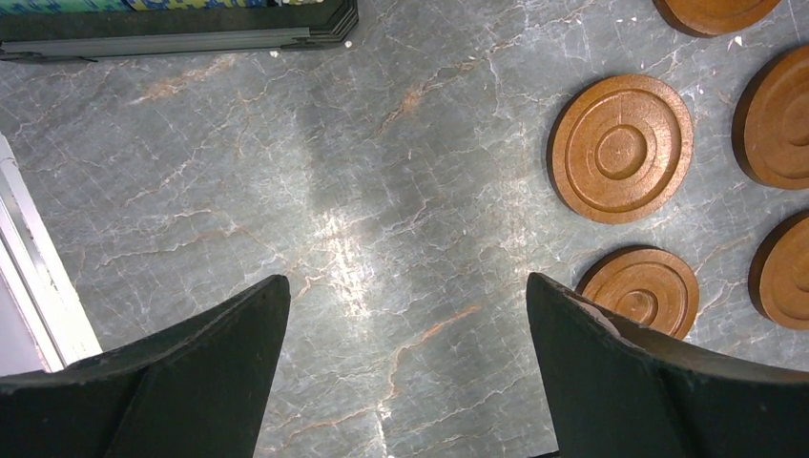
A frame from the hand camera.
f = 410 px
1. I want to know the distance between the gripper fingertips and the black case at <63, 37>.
22.2cm
